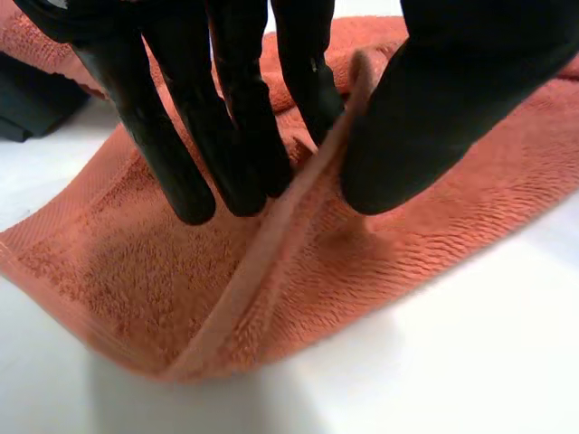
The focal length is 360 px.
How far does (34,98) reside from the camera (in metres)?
0.252

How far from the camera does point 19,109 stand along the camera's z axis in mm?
246

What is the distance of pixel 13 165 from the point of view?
23.0 centimetres

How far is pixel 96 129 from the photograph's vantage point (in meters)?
0.265

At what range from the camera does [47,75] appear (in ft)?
0.863

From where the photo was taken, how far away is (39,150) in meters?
0.242

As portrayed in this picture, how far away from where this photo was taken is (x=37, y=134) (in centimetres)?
25.1

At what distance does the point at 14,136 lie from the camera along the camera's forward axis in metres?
0.251
